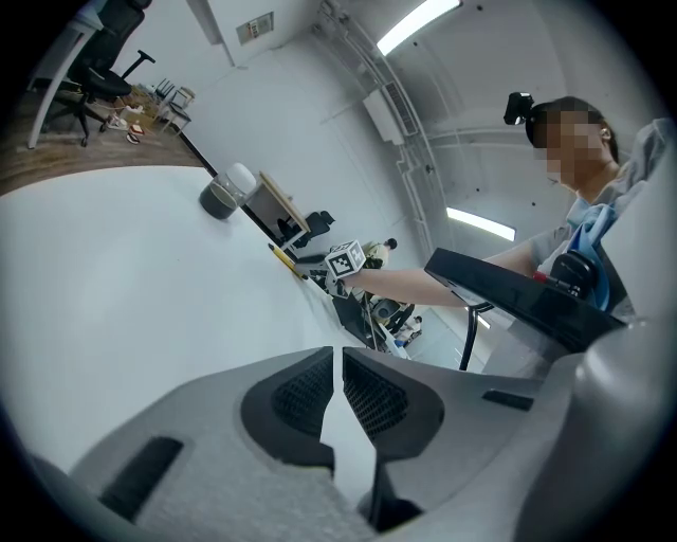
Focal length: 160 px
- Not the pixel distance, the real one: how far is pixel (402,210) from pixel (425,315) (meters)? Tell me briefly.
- Close to 3.98m.
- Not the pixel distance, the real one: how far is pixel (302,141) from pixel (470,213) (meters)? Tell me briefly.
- Close to 2.94m.
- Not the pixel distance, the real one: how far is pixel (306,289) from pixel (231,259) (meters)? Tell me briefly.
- Close to 0.27m.
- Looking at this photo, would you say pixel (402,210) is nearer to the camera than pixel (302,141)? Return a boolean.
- False
